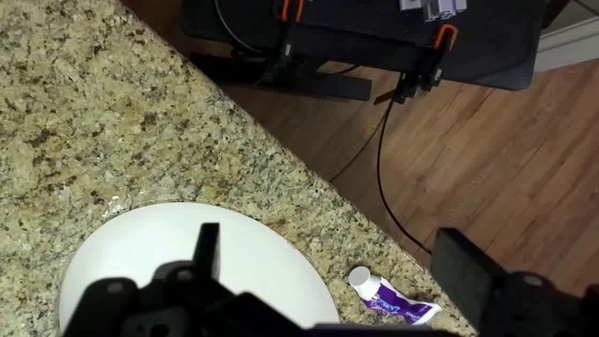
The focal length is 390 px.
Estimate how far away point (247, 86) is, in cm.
132.8
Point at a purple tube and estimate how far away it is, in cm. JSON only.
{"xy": [393, 302], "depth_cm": 55.1}
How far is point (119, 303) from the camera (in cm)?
10.1
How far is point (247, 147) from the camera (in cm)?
52.1
